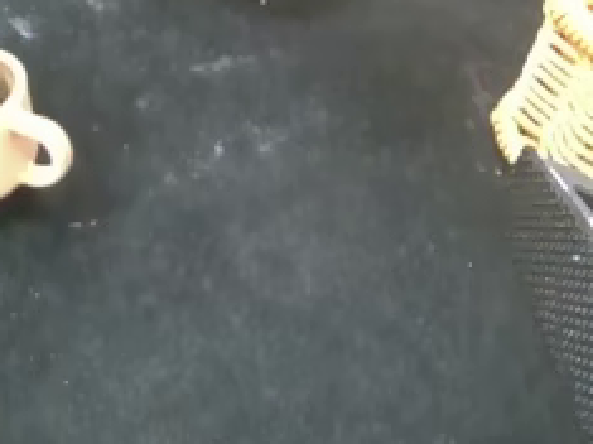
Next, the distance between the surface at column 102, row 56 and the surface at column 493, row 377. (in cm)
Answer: 19.3 centimeters
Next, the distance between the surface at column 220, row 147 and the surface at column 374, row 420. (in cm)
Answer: 11.5 centimeters
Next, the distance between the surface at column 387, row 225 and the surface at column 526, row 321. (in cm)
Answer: 5.4 centimeters
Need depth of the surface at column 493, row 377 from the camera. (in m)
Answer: 0.269 meters
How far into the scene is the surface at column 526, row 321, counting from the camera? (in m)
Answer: 0.280 meters
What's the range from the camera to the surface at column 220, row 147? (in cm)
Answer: 31.0 centimeters
